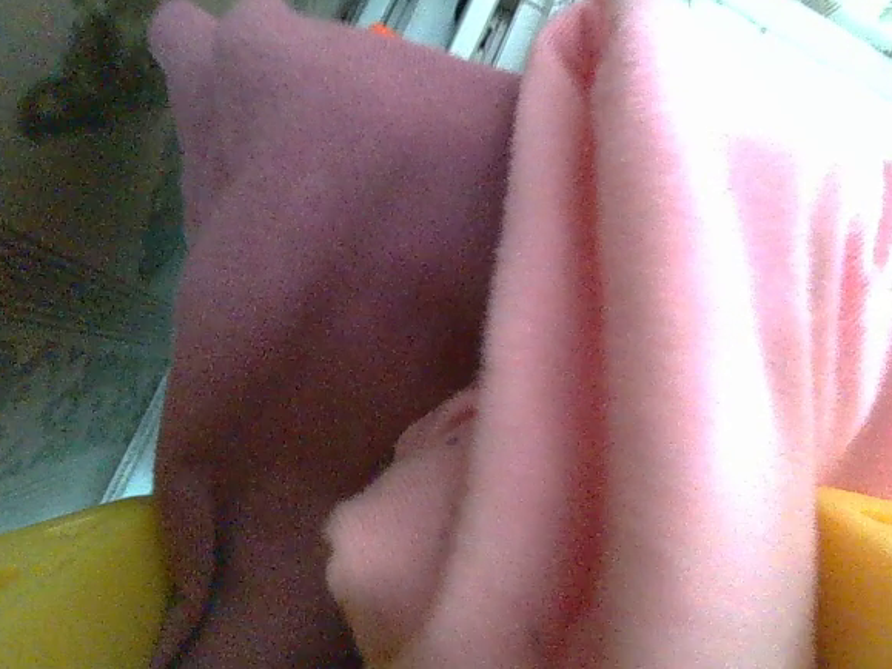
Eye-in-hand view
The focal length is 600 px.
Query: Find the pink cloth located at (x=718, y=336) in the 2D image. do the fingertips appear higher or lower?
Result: lower
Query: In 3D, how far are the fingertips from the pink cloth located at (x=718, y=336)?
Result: 2.0in
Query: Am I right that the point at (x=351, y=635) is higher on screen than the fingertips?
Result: no
